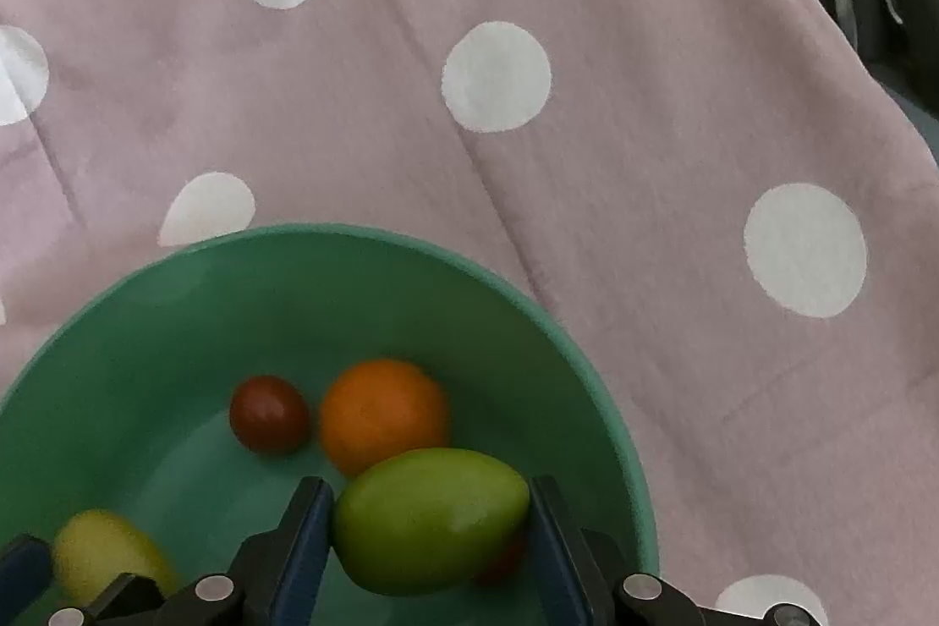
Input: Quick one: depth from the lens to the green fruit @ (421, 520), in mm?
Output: 103
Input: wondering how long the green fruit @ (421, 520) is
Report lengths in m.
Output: 0.044
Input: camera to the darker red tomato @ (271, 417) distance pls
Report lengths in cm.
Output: 18.7
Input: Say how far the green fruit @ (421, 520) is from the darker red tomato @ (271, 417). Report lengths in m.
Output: 0.102
